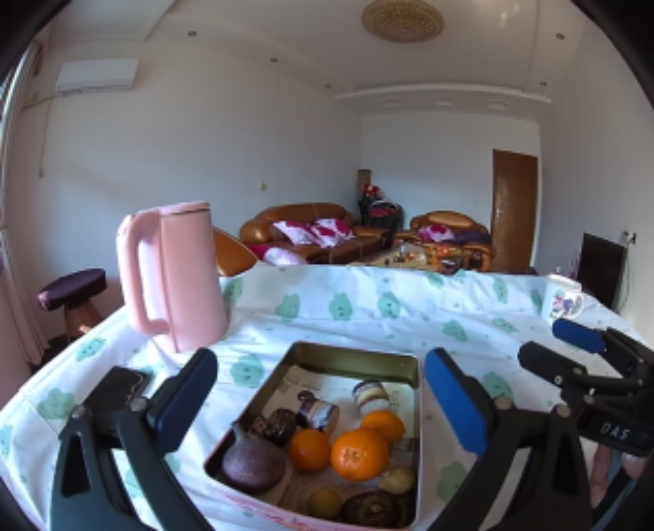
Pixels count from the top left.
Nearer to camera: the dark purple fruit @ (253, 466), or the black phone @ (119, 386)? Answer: dark purple fruit
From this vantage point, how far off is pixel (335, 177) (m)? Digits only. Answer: 4.021
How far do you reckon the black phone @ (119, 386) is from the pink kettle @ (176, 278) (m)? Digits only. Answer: 0.173
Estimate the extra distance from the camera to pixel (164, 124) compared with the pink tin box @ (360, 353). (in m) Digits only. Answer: 1.413
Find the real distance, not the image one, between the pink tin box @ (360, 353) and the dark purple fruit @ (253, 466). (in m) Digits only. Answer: 0.179
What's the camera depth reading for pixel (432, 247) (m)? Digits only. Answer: 2.357
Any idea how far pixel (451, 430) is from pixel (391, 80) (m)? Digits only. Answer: 4.219
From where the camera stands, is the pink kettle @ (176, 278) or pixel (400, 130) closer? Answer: pink kettle @ (176, 278)
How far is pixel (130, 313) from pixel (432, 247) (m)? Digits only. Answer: 2.548
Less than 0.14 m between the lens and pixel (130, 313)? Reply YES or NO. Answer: NO.
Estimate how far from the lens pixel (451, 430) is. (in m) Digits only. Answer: 0.197
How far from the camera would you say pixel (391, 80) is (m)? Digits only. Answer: 2.790
